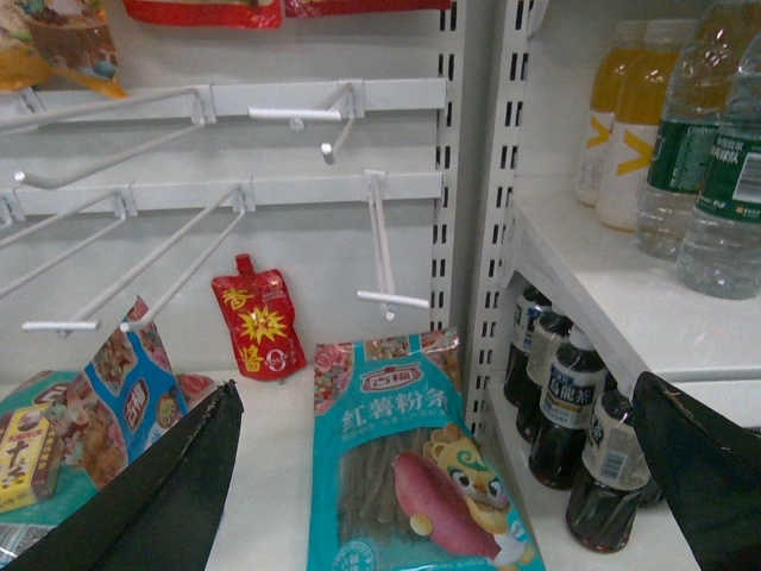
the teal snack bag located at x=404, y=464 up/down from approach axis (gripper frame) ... 30 cm down
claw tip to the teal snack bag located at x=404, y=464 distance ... 39 cm
